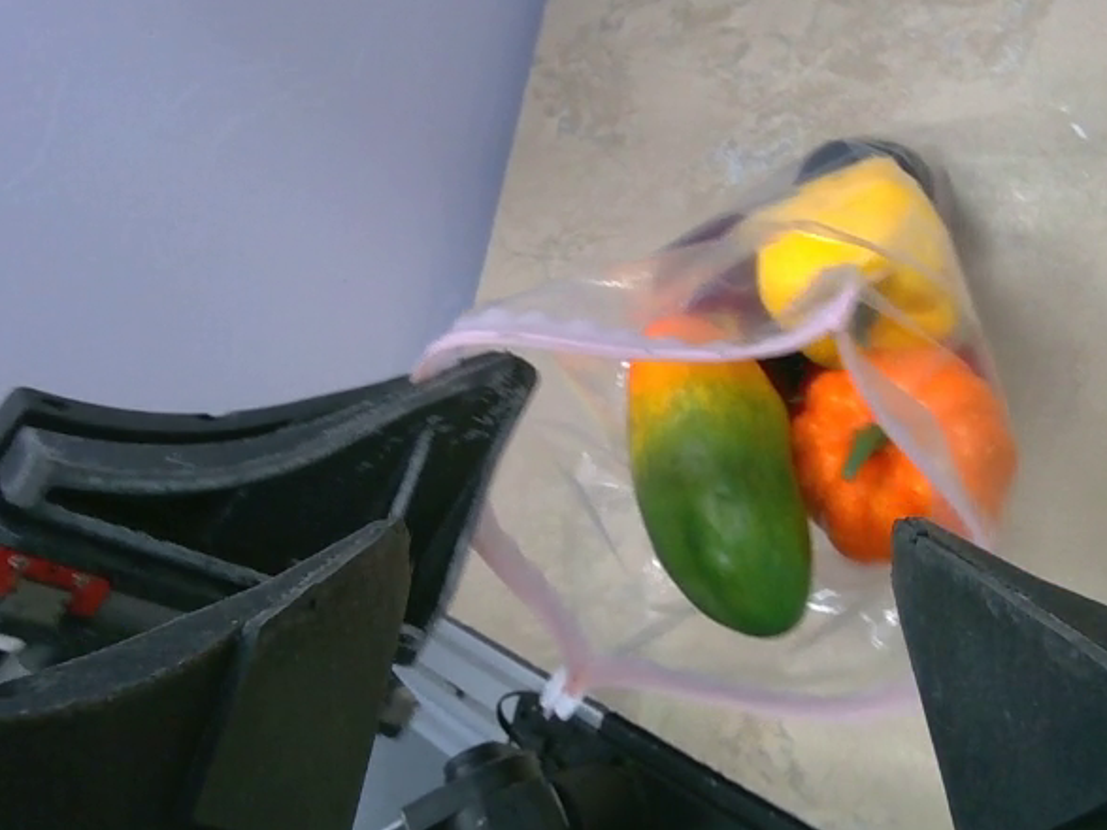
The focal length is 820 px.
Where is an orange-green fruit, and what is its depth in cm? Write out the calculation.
Pixel: (708, 417)
Edge pixels: (640, 511), (796, 481)
Apparent size = √((796 - 640)² + (511 - 481)²) = 159 px
Real size ≈ 5.2 cm
Distance from the camera = focal length · real size / apparent size = 820 · 5.2 / 159 = 26.8 cm
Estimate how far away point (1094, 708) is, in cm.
8.5
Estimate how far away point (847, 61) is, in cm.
47.7
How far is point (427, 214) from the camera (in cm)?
64.2
